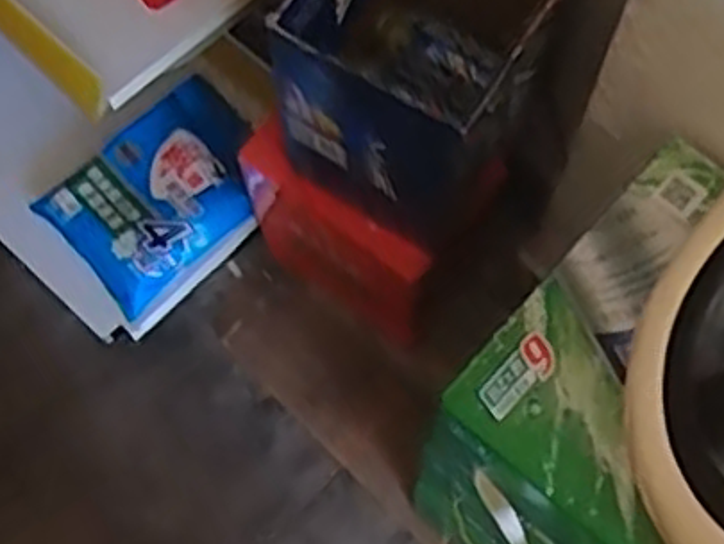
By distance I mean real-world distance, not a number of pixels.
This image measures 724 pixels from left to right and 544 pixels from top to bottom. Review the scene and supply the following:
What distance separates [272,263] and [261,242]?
0.124 feet

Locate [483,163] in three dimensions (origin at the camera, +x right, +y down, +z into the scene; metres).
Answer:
(0.122, -0.109, 1.045)

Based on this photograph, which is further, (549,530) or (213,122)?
(213,122)

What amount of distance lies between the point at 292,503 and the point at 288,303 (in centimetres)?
24.4

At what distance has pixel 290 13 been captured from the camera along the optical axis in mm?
781

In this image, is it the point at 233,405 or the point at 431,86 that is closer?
the point at 431,86

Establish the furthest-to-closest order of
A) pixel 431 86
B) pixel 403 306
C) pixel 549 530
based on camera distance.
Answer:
pixel 403 306 → pixel 431 86 → pixel 549 530

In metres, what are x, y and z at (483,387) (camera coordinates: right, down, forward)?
(0.084, 0.080, 0.713)

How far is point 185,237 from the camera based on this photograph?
4.006 feet

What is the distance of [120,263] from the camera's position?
1208 millimetres

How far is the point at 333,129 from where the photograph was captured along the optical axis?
0.92 meters

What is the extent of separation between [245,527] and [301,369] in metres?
0.20

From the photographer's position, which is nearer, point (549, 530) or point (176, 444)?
point (549, 530)

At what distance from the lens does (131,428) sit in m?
1.25

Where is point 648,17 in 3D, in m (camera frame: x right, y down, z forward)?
(0.196, -0.174, 0.718)

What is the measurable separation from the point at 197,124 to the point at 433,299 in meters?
0.36

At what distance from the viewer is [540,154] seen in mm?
1117

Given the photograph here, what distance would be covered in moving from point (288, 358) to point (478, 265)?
0.845ft

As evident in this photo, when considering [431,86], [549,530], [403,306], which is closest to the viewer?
[549,530]

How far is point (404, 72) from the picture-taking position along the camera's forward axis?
3.313 feet

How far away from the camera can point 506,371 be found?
2.354 ft

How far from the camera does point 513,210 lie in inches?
45.91

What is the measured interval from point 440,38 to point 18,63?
0.93 meters
